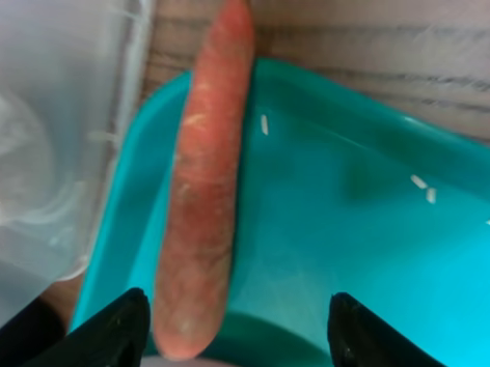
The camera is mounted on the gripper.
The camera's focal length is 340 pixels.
(1) What translation, sideways and vertical only, points the jaws at the carrot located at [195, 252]?
Solution: Needs 0.6 inches to the left and 0.0 inches up to point at the carrot.
(2) Tell me how much farther the gripper must advance to line up with the carrot.
Solution: It's 1.0 inches.
(3) How far from the tips of my gripper is the teal tray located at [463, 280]?
Solution: That's about 3.5 inches.
